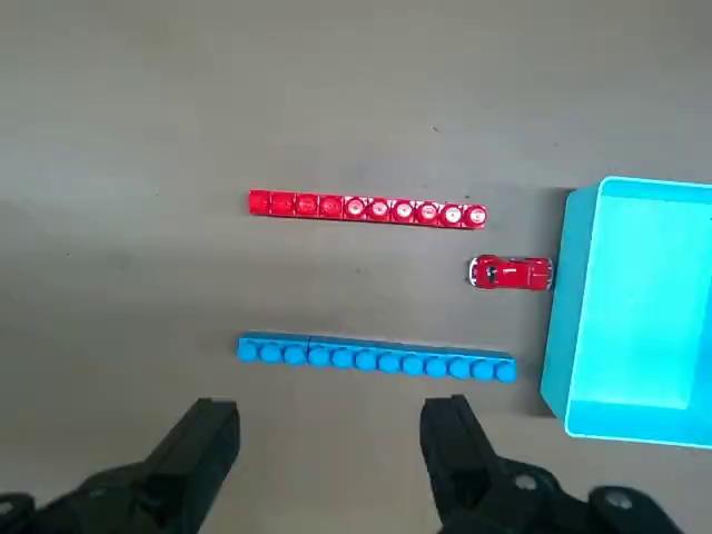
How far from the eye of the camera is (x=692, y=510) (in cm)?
64.2

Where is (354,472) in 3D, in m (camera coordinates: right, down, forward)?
(-0.008, 0.300, 0.640)

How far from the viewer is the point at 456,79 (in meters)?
0.582

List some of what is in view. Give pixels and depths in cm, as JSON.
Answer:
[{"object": "red bar", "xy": [368, 208], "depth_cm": 54.7}, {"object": "blue bar", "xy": [377, 357], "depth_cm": 55.8}, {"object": "car", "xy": [510, 274], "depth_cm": 58.9}]

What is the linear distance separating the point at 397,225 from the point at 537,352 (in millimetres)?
273

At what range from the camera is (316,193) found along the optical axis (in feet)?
1.961

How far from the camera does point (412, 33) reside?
0.576 metres

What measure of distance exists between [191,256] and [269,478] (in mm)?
350

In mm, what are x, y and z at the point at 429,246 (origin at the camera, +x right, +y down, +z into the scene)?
(99, -35, 605)

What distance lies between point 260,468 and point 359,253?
0.355 metres

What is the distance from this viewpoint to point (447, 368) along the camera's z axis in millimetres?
565

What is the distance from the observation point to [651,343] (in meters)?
0.613

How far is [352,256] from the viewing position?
1.991 feet

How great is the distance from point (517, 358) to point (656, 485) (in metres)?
0.291

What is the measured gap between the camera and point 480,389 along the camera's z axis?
62.5 cm
